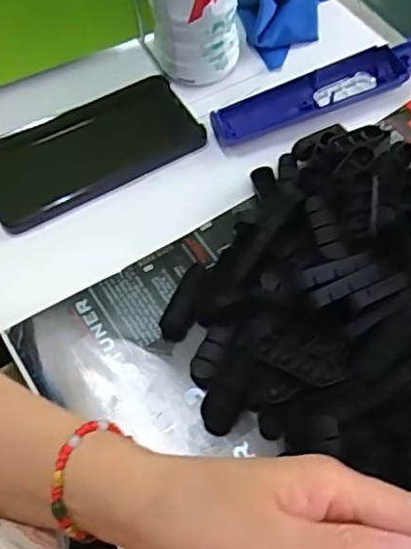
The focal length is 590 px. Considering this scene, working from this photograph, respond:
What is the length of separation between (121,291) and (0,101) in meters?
0.194

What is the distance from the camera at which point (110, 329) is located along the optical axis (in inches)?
14.63

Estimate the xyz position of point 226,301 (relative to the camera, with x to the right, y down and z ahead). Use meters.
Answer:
(0.012, 0.016, 0.349)

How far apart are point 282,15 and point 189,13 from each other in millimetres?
107

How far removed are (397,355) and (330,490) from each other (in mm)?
103

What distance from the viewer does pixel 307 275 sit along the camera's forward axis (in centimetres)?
31.4

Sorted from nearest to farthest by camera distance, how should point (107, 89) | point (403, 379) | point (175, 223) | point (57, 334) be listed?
point (403, 379) < point (57, 334) < point (175, 223) < point (107, 89)

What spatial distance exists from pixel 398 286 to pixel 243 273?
0.293ft

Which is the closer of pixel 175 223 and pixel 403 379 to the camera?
pixel 403 379

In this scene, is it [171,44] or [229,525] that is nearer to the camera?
[229,525]

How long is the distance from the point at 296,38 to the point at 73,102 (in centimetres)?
18.8

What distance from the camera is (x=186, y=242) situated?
0.405m

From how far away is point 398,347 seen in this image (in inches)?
11.80

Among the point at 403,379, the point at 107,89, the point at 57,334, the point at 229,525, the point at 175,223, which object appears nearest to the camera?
the point at 229,525

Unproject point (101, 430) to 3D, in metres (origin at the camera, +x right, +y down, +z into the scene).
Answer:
(-0.047, 0.071, 0.271)

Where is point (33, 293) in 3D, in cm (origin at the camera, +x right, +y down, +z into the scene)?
(-10.9, 1.2, 38.5)

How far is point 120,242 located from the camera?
1.334 feet

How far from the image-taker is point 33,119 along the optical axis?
1.492 ft

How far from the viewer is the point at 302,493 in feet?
0.719

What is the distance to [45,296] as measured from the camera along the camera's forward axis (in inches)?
15.06

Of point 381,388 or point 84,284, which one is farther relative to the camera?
point 84,284

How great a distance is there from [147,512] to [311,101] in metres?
0.335

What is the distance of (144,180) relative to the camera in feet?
1.414
